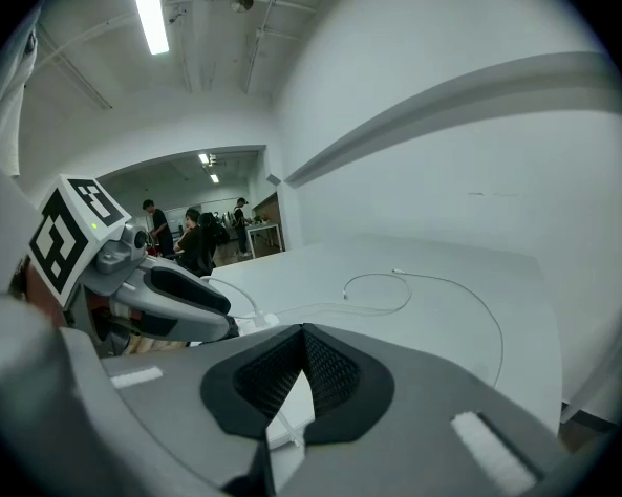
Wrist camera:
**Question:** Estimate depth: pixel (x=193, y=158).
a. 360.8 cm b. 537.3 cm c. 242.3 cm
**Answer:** a

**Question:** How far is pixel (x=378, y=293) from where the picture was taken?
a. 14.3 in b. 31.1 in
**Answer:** a

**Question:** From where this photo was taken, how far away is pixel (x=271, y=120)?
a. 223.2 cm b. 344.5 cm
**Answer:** a

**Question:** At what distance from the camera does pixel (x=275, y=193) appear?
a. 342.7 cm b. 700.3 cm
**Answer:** a

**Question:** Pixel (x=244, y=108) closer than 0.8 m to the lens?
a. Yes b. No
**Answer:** b

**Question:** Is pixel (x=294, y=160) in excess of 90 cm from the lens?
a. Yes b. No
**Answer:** a

